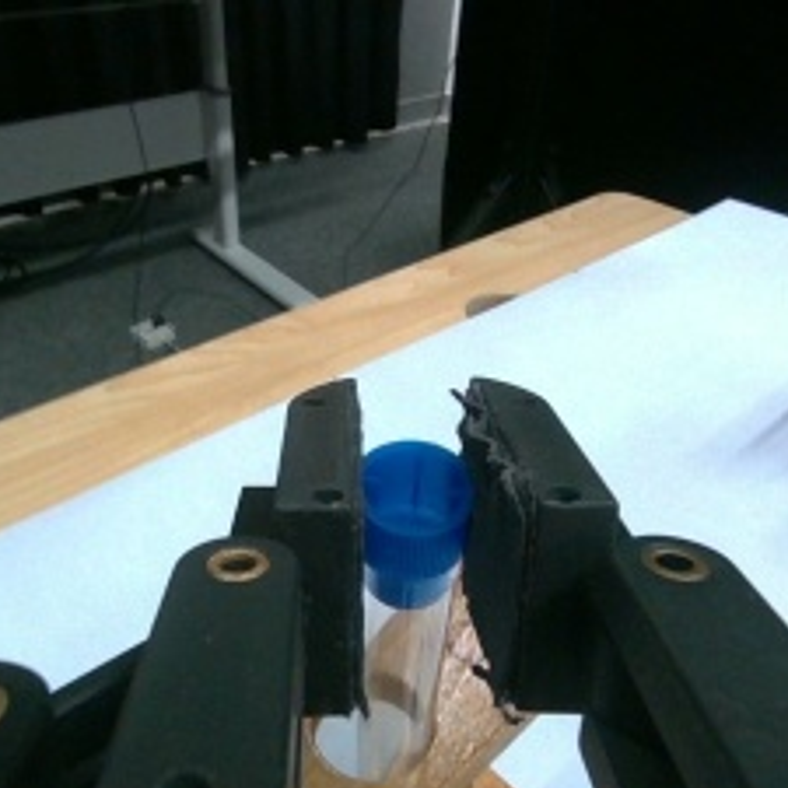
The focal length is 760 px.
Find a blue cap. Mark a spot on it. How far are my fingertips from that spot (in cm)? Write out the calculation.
Where the fingertips would meet: pixel (409, 465), depth: about 11.2 cm
Blue cap: pixel (418, 492), depth: about 9.1 cm
Forward = object depth - fingertip depth = 9.1 - 11.2 = -2.1 cm
Right of the fingertips: about -0.1 cm
Down from the fingertips: about 0.2 cm
Total distance = sqrt(forward^2 + right^2 + down^2) = sqrt((-2.1)^2 + (-0.1)^2 + 0.2^2) = 2.1 cm
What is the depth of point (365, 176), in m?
2.29
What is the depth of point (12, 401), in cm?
137.8
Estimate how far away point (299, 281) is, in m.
1.74
